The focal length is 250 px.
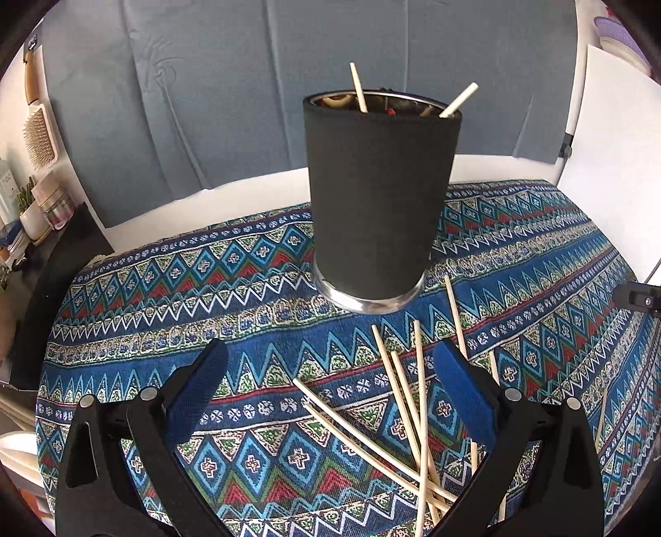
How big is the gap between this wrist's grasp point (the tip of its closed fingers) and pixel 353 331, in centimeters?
8.3

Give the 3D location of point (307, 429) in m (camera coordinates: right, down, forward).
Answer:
(-0.016, 0.115, 0.156)

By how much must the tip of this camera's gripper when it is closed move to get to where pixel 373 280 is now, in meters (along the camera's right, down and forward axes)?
(0.035, -0.027, 0.069)

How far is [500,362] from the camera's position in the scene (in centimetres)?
17.7

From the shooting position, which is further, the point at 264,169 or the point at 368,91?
the point at 264,169

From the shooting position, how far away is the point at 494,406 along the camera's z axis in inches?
2.29

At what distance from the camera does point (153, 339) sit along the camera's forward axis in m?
0.202

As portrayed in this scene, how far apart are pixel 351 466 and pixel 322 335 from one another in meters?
0.109

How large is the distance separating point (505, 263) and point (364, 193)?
22.4cm

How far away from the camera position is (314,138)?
14.0 centimetres

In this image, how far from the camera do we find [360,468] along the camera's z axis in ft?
0.441

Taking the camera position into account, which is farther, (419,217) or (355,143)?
(419,217)

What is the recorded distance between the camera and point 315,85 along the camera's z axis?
296 millimetres

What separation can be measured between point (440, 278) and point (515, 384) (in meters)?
0.133

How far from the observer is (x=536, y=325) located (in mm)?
195

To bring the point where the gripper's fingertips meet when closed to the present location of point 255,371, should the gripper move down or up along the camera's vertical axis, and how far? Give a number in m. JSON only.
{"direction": "down", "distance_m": 0.045}

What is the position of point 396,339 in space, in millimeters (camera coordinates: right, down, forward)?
(56, 59, 203)

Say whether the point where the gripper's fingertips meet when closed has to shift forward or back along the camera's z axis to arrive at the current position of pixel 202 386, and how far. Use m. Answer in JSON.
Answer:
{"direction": "back", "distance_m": 0.052}

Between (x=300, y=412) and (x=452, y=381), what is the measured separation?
0.404 feet

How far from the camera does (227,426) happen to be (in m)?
0.154

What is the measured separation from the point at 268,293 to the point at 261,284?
1.6 centimetres

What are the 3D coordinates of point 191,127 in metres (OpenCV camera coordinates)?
(-0.204, -0.211, 0.290)

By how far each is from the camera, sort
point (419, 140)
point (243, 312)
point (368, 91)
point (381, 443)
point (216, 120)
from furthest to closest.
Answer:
point (216, 120), point (243, 312), point (368, 91), point (381, 443), point (419, 140)

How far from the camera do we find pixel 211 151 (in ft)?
1.084

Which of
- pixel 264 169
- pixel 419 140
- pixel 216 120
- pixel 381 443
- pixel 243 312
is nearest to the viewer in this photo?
pixel 419 140

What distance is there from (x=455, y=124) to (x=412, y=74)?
0.974ft

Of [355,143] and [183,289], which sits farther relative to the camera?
[183,289]
